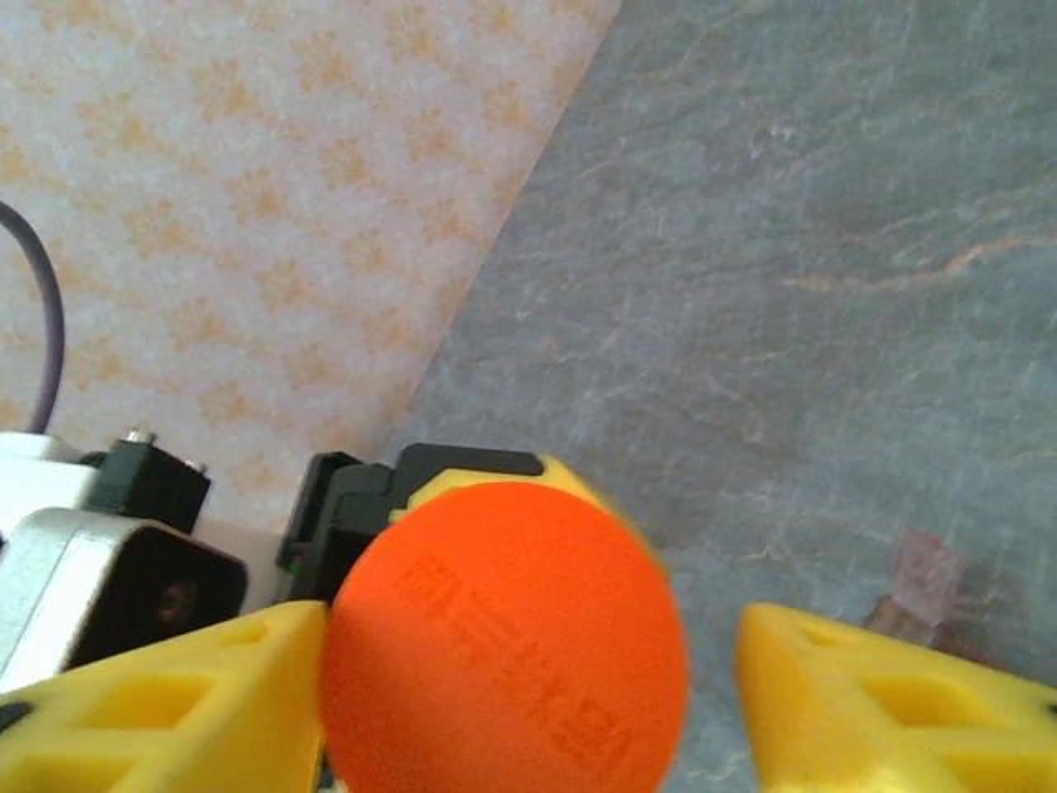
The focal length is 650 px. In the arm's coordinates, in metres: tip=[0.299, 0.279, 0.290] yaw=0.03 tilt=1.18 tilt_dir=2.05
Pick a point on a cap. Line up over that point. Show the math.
Cap: at (504, 636)
Spot straight below the gripper: (537, 633)
Gap right in the image ≈ 0.003 m
Gap up in the image ≈ -0.001 m
Image right, in the arm's axes = (cos(yaw), sin(yaw)) = (cos(0.03), sin(0.03)) = (1.000, 0.030)
Image up, in the arm's axes = (-sin(yaw), cos(yaw)) = (-0.030, 1.000)
Move = gap right · image right + gap up · image up = 0.003 · (1.000, 0.030) + (-0.001) · (-0.030, 1.000) = (0.003, -0.001) m
Goal = tip + move = (0.299, 0.279) + (0.003, -0.001) = (0.302, 0.278) m
Length of the move = √(0.003² + (-0.001)²) = 0.003 m
Lined up to begin with (within 0.02 m)? 0.003 < 0.02, so yes
